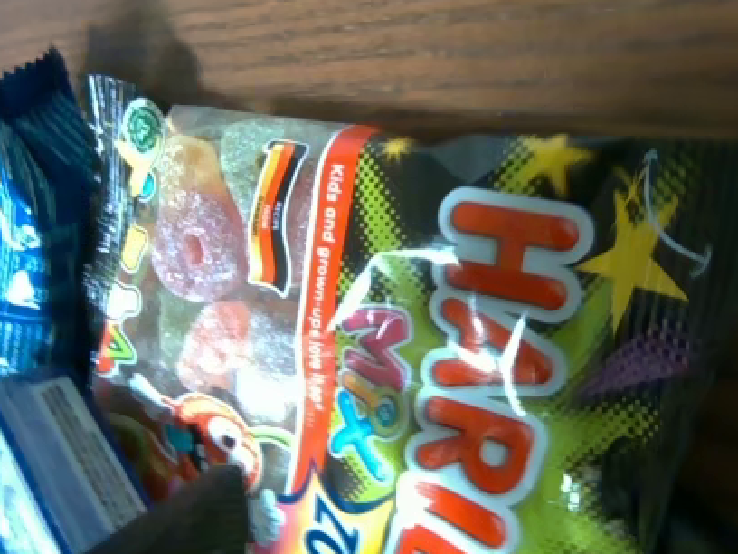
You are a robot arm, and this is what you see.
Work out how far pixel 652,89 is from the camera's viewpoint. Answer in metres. I'd estimate 0.088 m.
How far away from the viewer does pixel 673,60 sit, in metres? 0.085 m.
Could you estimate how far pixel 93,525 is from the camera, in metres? Its depth is about 0.125 m.
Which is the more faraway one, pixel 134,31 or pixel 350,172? Pixel 134,31 is further away.
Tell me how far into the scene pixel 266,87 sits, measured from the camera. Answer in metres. The depth is 0.136 m.
